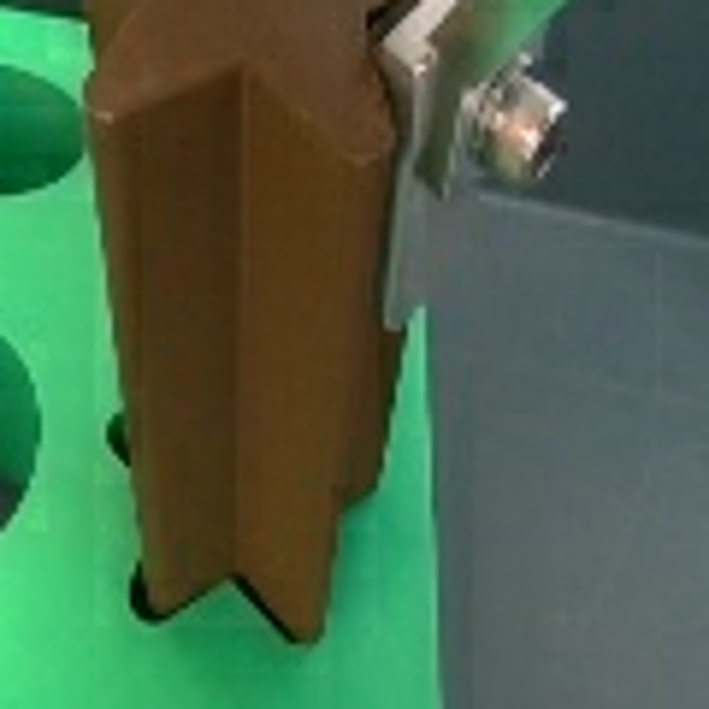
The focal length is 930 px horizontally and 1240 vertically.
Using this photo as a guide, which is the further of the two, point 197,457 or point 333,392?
point 197,457

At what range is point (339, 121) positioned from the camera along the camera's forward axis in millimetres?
112

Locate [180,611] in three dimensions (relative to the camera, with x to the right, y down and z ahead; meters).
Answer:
(-0.035, 0.038, 0.180)

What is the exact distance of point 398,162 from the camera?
0.118 m

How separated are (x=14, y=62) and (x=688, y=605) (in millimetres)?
218

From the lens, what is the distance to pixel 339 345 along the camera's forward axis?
13.0cm

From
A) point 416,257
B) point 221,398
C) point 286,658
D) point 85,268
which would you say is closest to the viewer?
point 416,257

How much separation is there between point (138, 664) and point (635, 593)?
0.487 feet

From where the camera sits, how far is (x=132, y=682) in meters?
0.173

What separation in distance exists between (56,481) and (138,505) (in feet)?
0.121

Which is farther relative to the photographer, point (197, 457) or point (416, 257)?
point (197, 457)

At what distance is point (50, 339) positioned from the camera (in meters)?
0.205

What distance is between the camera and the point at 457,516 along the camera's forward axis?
26.4 cm

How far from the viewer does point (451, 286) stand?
305 mm

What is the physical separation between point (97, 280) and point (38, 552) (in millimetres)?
55

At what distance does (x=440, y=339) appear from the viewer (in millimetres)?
294

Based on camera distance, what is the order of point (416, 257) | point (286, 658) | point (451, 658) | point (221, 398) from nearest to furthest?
point (416, 257) < point (221, 398) < point (286, 658) < point (451, 658)

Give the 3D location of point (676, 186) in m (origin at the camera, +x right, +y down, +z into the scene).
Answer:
(0.110, -0.044, 0.328)

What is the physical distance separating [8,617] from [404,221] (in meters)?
0.103

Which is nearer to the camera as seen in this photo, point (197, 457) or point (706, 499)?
point (197, 457)

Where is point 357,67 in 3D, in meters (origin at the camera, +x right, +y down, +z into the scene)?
(0.000, -0.027, 0.118)

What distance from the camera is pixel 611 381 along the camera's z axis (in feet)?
0.980

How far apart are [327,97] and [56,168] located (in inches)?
6.56
